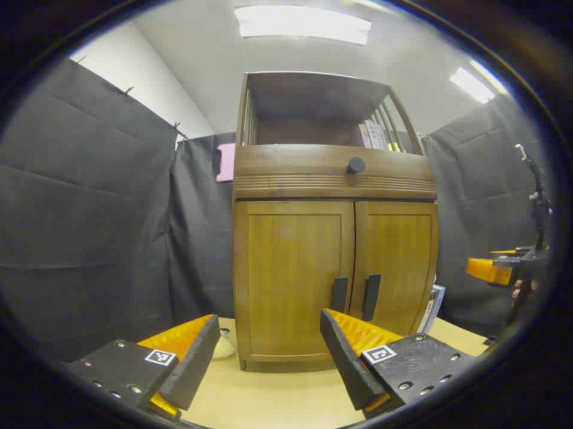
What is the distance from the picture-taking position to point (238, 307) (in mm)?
297

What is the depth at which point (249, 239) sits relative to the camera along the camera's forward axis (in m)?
0.314

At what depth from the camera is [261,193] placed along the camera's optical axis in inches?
12.77

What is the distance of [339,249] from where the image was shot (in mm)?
327

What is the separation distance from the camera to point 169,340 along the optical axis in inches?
2.95

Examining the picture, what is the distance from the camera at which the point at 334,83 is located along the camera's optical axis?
0.467 meters

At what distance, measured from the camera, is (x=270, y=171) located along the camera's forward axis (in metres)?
0.332

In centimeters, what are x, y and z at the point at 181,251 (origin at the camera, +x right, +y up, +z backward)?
(-43.1, -17.4, -69.2)

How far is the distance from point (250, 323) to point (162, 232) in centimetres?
62.5

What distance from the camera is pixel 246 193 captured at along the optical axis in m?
0.322

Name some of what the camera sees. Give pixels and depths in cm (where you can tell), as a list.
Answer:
- round dark knob (355,165): 31.8 cm
- light wooden table (274,398)
- wooden shoe cabinet (335,250): 32.6 cm

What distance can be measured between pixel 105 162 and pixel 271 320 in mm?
787

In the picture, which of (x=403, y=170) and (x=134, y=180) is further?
(x=134, y=180)

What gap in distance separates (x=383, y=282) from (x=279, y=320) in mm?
214

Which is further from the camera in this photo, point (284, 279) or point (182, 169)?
point (182, 169)

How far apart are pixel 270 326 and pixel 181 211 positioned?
2.199ft

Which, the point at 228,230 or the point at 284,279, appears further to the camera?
the point at 228,230

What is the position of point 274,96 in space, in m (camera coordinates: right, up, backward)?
(-0.026, 0.456, -0.531)
